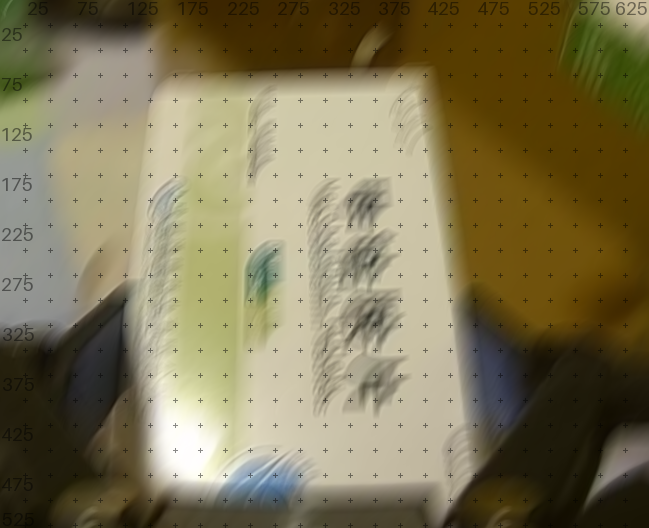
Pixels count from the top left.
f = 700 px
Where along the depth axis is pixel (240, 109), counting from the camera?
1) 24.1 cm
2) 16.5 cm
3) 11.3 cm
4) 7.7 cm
2
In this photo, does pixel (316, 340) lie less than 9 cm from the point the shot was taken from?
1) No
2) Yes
1
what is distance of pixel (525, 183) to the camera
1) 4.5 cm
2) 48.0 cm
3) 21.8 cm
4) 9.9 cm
2
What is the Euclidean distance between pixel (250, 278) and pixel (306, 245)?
1.4 cm
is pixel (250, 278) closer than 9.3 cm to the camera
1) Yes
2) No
2
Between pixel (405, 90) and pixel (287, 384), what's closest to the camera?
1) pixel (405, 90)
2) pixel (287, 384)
2
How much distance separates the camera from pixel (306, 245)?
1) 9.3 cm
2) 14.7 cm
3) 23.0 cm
2
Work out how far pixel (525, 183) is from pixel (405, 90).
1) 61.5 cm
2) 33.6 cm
2
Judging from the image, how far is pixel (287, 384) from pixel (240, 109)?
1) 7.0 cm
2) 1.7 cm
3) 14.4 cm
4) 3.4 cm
1
